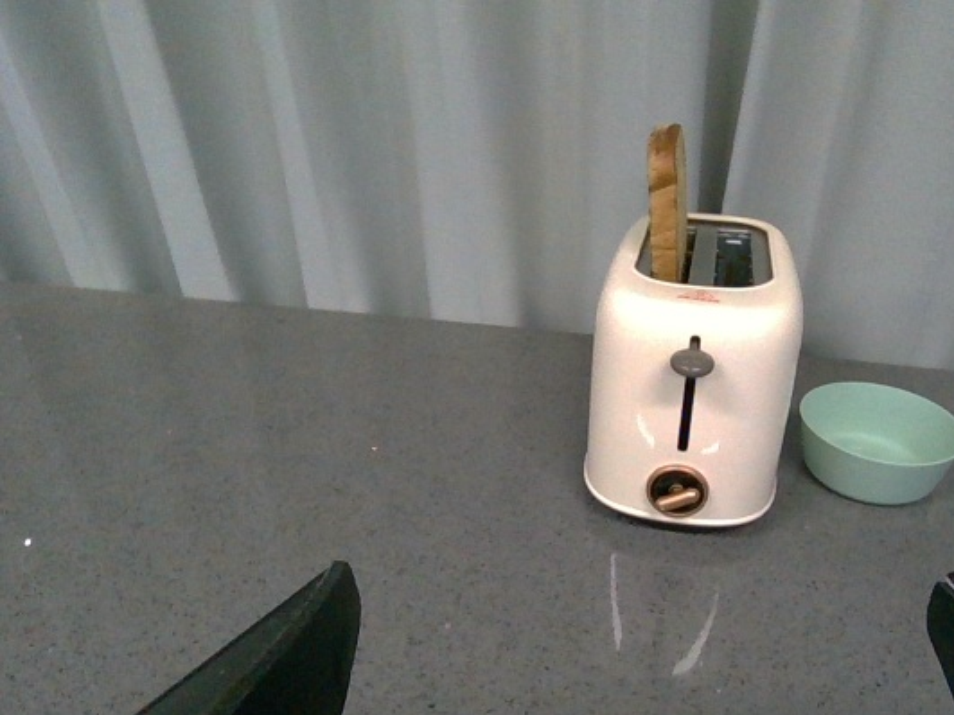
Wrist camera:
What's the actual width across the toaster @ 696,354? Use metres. 0.121 m
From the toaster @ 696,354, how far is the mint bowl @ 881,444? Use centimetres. 27.8 cm
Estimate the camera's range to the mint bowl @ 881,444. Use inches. 23.2 in
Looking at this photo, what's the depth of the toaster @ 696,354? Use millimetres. 391 mm
